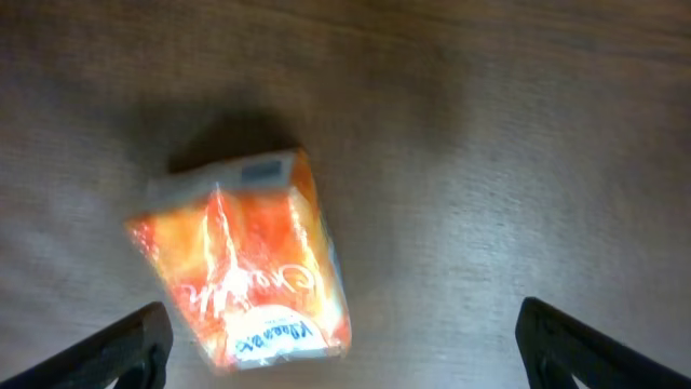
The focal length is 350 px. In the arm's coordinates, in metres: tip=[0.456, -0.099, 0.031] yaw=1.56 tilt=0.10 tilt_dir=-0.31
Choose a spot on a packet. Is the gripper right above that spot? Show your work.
Packet: pixel (229, 232)
Where the gripper would land: (347, 228)
Gap right in the picture ≈ -0.032 m
Gap up in the picture ≈ 0.018 m
Picture right, in the arm's axes = (cos(yaw), sin(yaw)) = (cos(1.56), sin(1.56)) = (0.011, 1.000)
Picture up, in the arm's axes = (-sin(yaw), cos(yaw)) = (-1.000, 0.011)
Move = gap right × picture right + gap up × picture up = -0.032 × (0.011, 1.000) + 0.018 × (-1.000, 0.011) = (-0.018, -0.032) m
Goal = tip + move = (0.456, -0.099) + (-0.018, -0.032) = (0.438, -0.131) m
Distance to move = √((-0.018)² + (-0.032)²) = 0.037 m
Lined up (within 0.02 m)? 0.037 ≥ 0.02, so no
